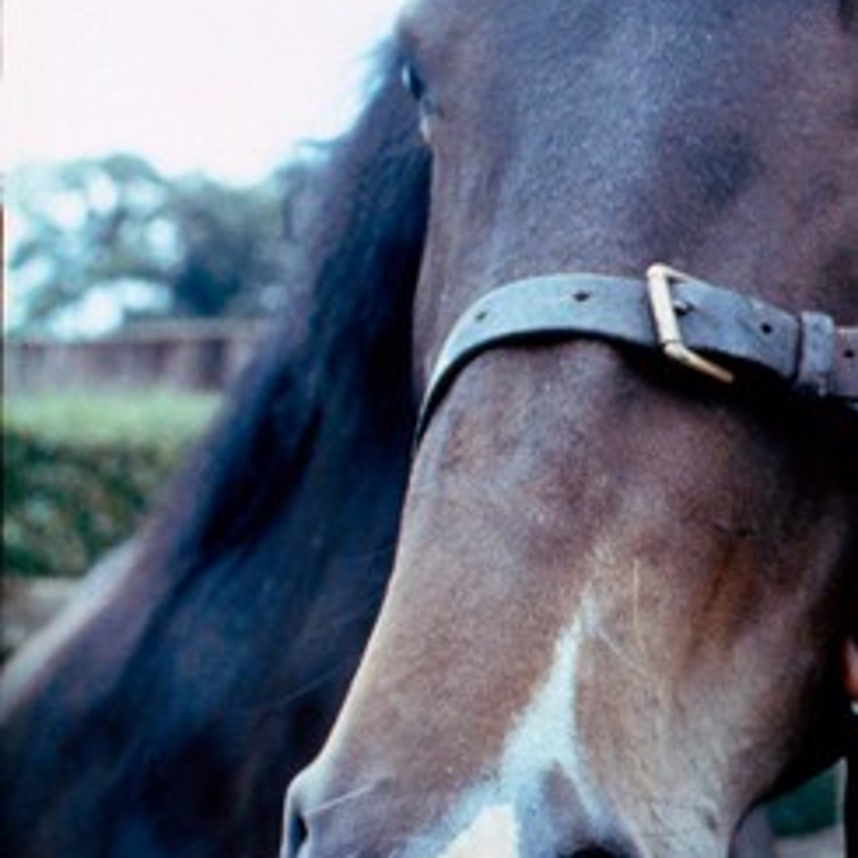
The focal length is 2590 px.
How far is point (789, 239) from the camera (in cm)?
84.3
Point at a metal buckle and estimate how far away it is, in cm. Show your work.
Pixel: (674, 327)
Edge pixels: (649, 267), (723, 383)
Span in pixels = √((723 - 649)² + (383 - 267)²) = 138 px
Physical span ≈ 4.3 cm
Distance from the camera = focal length · physical span / span in pixels = 2590 · 4.3 / 138 = 80.7 cm
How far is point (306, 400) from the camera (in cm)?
110.4
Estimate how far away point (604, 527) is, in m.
0.796
